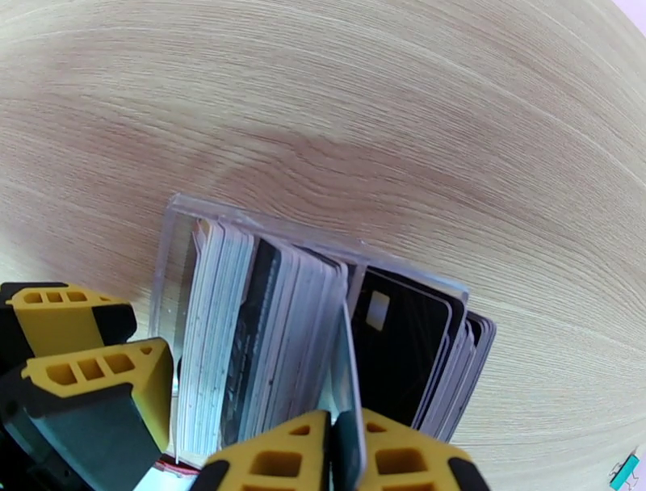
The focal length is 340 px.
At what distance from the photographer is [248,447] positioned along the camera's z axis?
2.64 inches

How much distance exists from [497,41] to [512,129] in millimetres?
56

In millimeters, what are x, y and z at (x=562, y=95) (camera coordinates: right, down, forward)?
(145, -100, 157)

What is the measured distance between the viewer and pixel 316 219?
15.3 cm

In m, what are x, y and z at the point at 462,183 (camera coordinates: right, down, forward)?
(0.064, -0.035, 0.158)

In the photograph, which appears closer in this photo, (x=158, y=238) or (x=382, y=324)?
(x=382, y=324)

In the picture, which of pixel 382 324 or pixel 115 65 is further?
pixel 115 65

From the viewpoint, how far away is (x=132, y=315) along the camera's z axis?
0.134 m

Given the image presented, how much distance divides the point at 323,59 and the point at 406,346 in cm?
13.4

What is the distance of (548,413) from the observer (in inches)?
7.28

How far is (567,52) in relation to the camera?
0.153 metres

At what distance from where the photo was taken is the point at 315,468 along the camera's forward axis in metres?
0.060

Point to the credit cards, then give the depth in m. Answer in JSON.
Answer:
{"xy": [266, 339], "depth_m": 0.089}

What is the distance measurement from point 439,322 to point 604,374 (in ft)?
0.774

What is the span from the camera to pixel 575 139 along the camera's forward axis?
0.161m

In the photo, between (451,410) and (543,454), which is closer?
(451,410)

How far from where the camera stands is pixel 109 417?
7.2 cm

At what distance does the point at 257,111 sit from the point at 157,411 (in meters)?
0.131
